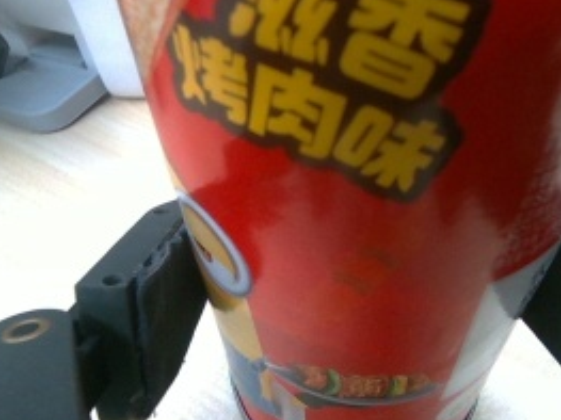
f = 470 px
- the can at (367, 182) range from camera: 0.044 metres.
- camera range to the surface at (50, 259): 0.168 metres.
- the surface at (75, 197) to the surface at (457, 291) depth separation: 0.134 metres.
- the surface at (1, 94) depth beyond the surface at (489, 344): 0.155 metres.
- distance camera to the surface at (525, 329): 0.132 metres.
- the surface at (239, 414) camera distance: 0.125 metres.
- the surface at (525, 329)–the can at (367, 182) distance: 0.115 metres.
